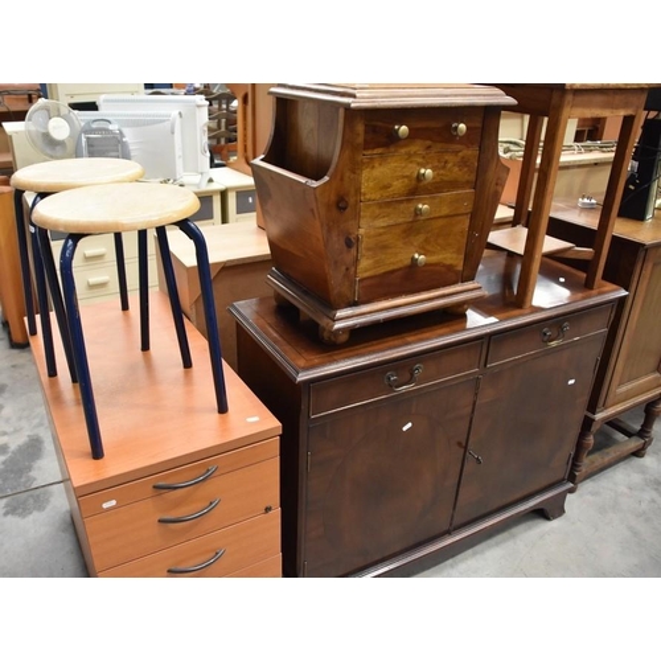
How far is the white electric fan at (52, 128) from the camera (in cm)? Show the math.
Edge pixels: (52, 100), (52, 159)
Physical span ≈ 28.8 cm
Span in the image = 159 - 100 = 59 px
Focal length ≈ 580 px
Distance from the camera = focal length · physical span / span in the image = 580 · 28.8 / 59 = 283.1 cm
